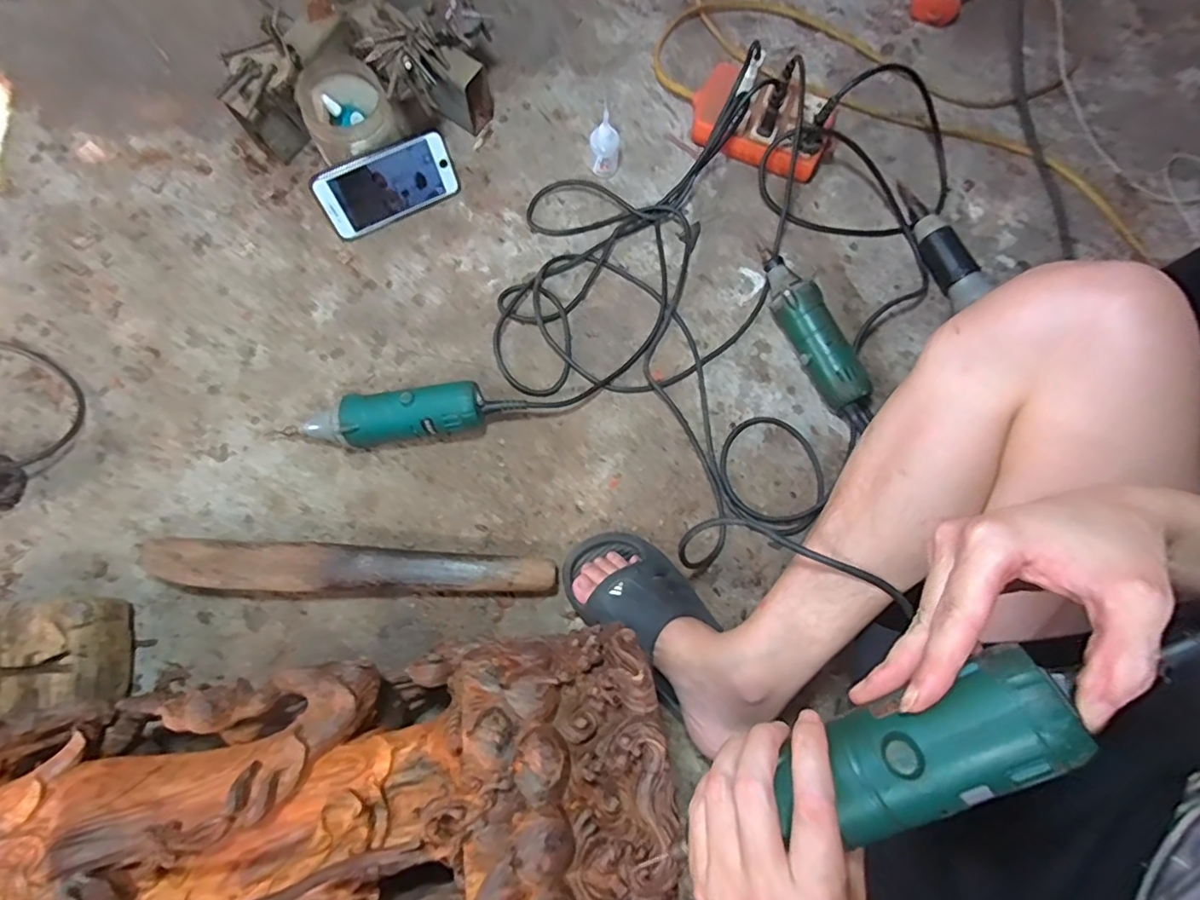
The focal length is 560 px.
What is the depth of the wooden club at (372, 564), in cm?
56.9
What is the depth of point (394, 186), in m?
0.663
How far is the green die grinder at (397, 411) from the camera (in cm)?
59.8
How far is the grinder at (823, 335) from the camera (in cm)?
66.0
